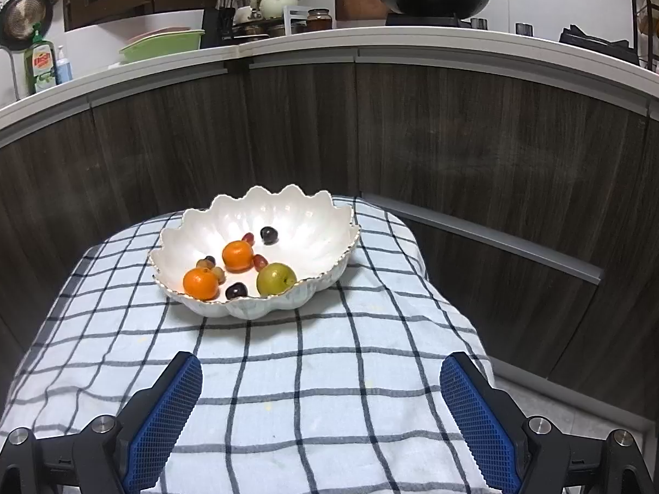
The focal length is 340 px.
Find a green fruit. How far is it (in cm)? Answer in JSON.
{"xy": [276, 279], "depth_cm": 38.4}
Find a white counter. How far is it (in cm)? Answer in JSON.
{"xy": [370, 42], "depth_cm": 56.1}
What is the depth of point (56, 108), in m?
0.491
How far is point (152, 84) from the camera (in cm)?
65.7
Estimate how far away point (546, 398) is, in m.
0.704
